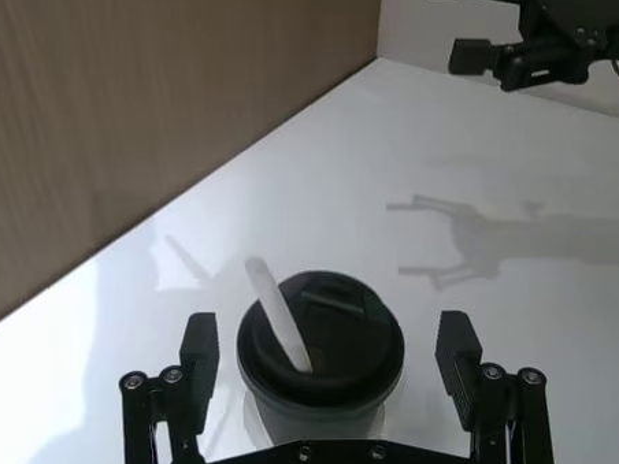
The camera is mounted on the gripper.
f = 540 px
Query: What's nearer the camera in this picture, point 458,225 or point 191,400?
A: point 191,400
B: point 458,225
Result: A
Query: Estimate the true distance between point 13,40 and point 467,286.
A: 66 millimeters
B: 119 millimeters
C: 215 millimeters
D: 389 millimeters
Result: D
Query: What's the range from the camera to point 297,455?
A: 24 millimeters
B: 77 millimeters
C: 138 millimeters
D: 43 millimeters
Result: C
